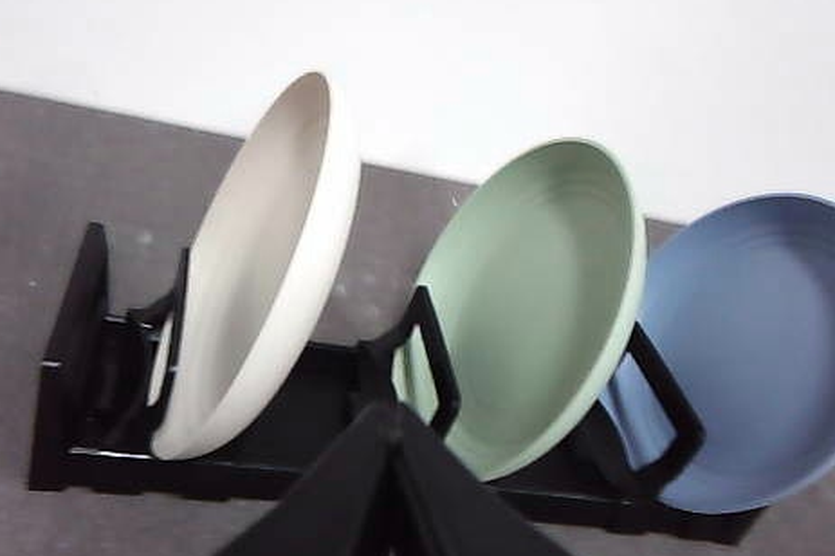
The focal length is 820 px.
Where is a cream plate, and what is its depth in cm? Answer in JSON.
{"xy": [256, 273], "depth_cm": 42.3}
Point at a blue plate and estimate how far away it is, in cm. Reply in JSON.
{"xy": [772, 345], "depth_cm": 49.1}
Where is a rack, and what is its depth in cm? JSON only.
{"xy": [85, 407], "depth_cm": 41.8}
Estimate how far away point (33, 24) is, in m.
0.692
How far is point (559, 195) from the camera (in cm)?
47.3
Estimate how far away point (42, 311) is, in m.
0.493
